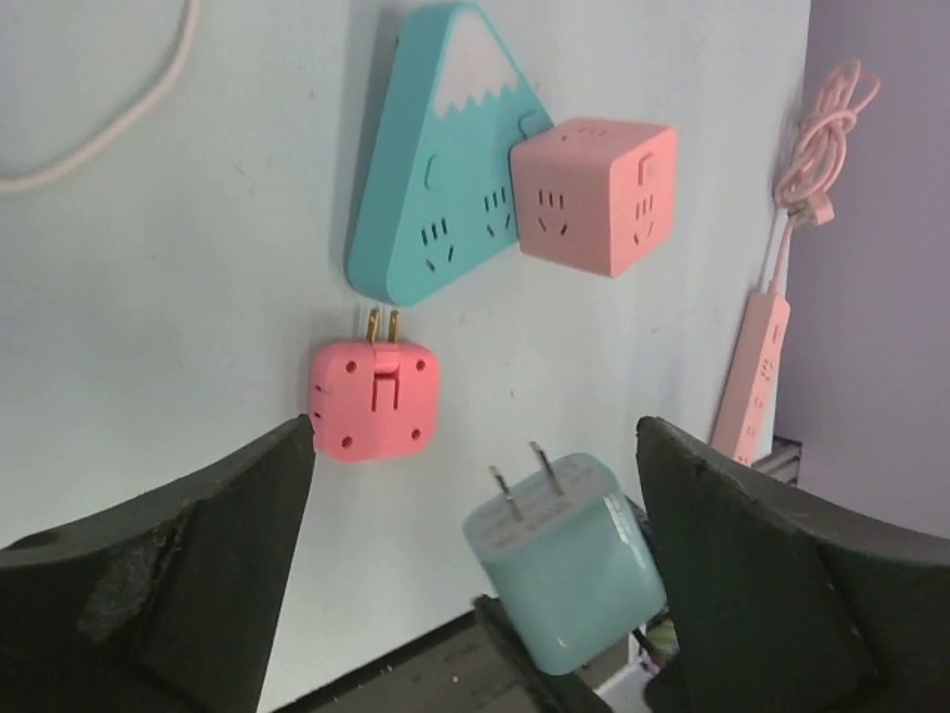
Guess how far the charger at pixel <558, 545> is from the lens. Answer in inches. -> I'd say 5.8 in.
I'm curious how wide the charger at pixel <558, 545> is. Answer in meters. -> Probably around 0.042 m.
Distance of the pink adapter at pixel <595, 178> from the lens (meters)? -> It's about 0.258 m away.
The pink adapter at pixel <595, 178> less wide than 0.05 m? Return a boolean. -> False
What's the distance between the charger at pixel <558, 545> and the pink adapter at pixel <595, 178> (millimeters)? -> 172 mm or so.
